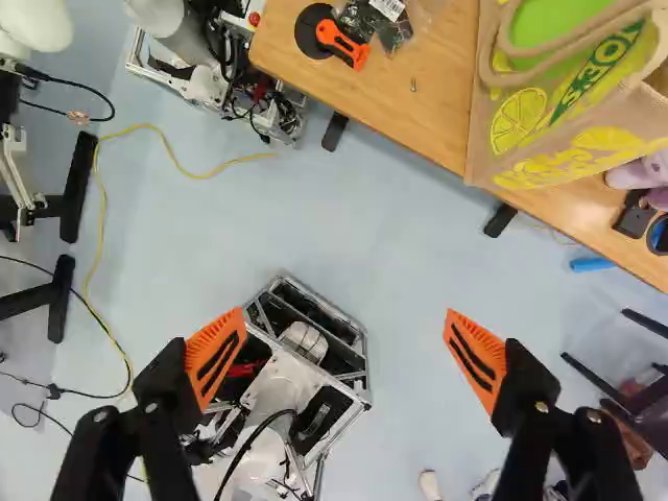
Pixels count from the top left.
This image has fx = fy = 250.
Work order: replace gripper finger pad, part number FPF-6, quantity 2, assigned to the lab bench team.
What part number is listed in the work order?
FPF-6

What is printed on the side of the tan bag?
It has yellow citrus slices and lettering printed on it.

i need the depth for the surface at [325, 195]
Measure in inches. Leave out the unit.
47.5

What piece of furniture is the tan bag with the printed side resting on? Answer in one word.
Table

How much extra depth does the surface at [81, 378] have over the table near [418, 116]? Measure in inches. Leave out the unit.
40.8

How far does the handle near [518, 53] lie from the point of view of this shot? Measure in inches. Leave out the unit.
14.3

Tell me the distance between the camera and the surface at [624, 205]. Measure in inches. Leave out the unit.
19.7

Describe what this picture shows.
A view looking down past two orange and black gripper fingers at a pale floor, with a wooden table holding a bag, robot equipment with metal frames, and cables around the room.

